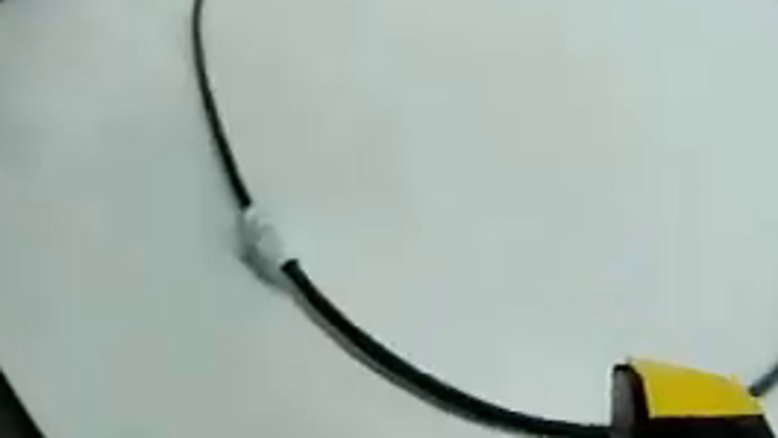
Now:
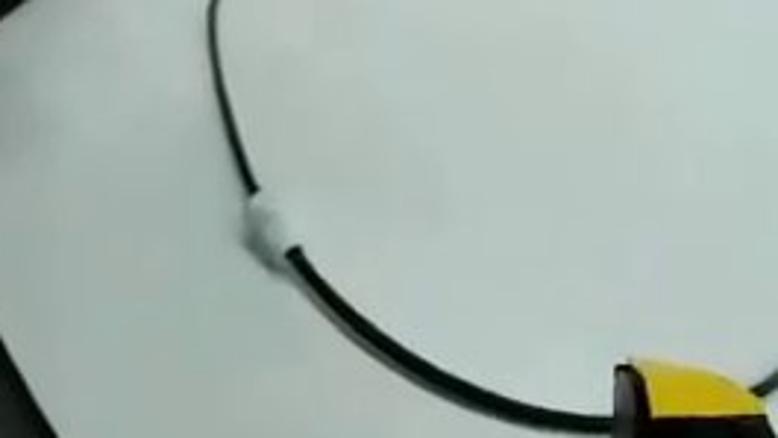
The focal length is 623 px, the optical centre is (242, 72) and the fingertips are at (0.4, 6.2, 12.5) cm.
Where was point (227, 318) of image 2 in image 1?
[217, 327]
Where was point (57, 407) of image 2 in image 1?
[44, 410]
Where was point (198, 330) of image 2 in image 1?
[192, 342]
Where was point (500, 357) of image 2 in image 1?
[489, 367]
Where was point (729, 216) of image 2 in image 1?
[709, 230]
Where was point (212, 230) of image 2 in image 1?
[203, 241]
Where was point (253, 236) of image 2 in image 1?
[248, 250]
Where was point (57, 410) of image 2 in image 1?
[44, 413]
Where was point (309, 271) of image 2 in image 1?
[306, 285]
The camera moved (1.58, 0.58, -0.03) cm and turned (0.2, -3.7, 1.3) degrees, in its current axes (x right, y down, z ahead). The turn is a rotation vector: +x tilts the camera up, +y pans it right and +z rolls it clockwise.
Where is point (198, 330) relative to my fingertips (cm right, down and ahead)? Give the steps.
In image 1: (192, 342)
Lens distortion: noticeable, but triangulation still works here
With the camera's turn undone = (192, 342) rotated by (-0.2, 3.7, -1.3) degrees = (238, 344)
Disparity in x = 238 − 198 = 40 px
Pixels from centre = 238 − 242 = -4 px
Depth = (focal length × move right − pixels from centre × move ahead) ÷ disparity = (623 × 1.58 − (-4) × (-0.03)) ÷ 40 = (984.34 − 0.12) ÷ 40 = 984.22 ÷ 40 = 24.6 cm
Right of the camera ≈ -1.8 cm
Down from the camera ≈ 10.9 cm
Offset = (right, down, depth) − fingertips = (-1.8, 10.9, 24.6) − (0.4, 6.2, 12.5) = (-2.2, 4.7, 12.1) cm
Is that point where the fingertips would close? no
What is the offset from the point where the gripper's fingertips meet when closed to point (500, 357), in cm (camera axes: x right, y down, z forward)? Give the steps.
In image 1: (489, 367)
Lens distortion: too large to triangulate
Estimated depth ≈ 19.2 cm
Right of the camera ≈ 9.2 cm
Down from the camera ≈ 10.2 cm
Offset = (right, down, depth) − fingertips = (9.2, 10.2, 19.2) − (0.4, 6.2, 12.5) = (8.8, 4.0, 6.7) cm
Is that point where the fingertips would close? no
